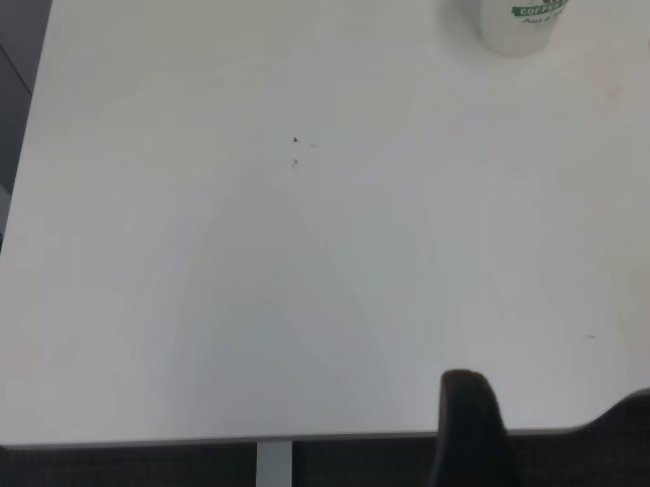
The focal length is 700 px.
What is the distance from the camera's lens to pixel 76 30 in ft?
2.10

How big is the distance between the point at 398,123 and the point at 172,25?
0.23 metres

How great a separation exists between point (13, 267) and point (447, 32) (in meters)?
0.40

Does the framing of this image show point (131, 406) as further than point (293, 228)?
No

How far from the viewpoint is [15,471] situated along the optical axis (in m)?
1.24

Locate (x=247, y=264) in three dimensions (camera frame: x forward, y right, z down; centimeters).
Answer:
(52.3, -5.8, 1.5)

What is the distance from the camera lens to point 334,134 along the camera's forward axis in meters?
0.57

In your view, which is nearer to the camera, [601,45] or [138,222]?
[138,222]

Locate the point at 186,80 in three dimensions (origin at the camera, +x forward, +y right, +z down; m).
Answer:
(0.609, -0.117, -0.139)

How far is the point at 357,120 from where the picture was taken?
0.58m

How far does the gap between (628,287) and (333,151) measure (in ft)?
0.80

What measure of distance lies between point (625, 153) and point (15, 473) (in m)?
1.13

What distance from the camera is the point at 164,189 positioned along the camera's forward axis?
55.8 centimetres

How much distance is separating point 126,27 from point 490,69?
0.32 meters

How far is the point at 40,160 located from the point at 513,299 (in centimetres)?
38.4

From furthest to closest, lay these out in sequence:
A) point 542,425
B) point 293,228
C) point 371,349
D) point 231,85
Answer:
1. point 231,85
2. point 293,228
3. point 371,349
4. point 542,425

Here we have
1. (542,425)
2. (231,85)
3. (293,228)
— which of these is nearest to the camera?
(542,425)

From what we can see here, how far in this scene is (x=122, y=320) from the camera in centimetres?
50.7

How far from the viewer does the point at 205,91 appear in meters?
0.60

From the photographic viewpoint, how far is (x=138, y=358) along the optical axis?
49.3 cm

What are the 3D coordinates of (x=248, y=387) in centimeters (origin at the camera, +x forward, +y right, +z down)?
(47.9, -5.2, 9.8)

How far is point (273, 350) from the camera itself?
49.0 centimetres
